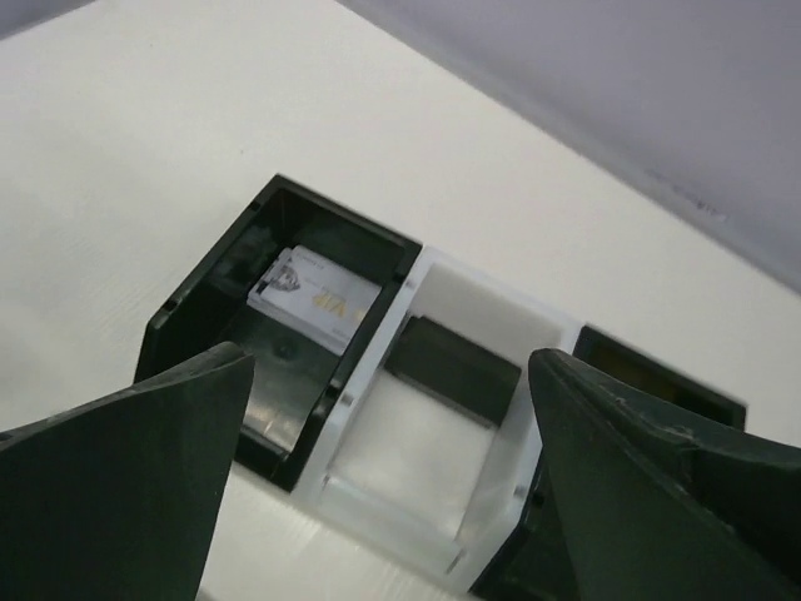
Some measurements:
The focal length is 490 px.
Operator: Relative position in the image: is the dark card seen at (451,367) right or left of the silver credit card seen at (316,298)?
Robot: right
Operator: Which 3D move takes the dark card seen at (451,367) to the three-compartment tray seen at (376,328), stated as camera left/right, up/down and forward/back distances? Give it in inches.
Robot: left 2.1 in / up 1.3 in / back 2.5 in
